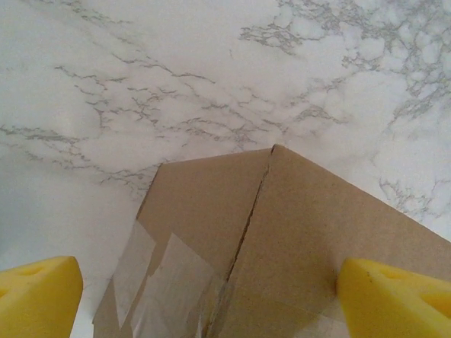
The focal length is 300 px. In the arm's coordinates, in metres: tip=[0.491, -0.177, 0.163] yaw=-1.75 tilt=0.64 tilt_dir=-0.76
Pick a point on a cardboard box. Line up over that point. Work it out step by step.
Cardboard box: pixel (241, 240)
Going straight down, the gripper lands at: (209, 274)
Gap right in the image ≈ 0.005 m
Gap up in the image ≈ 0.012 m
Image right, in the arm's axes = (cos(yaw), sin(yaw)) = (cos(-1.75), sin(-1.75)) = (-0.178, -0.984)
Image up, in the arm's axes = (-sin(yaw), cos(yaw)) = (0.984, -0.178)
Move = gap right × image right + gap up × image up = 0.005 × (-0.178, -0.984) + 0.012 × (0.984, -0.178) = (0.011, -0.007) m
Target = tip + move = (0.491, -0.177) + (0.011, -0.007) = (0.502, -0.184) m
Length of the move = √(0.011² + (-0.007)²) = 0.013 m
Lined up before moving (within 0.02 m)? 0.013 < 0.02, so yes
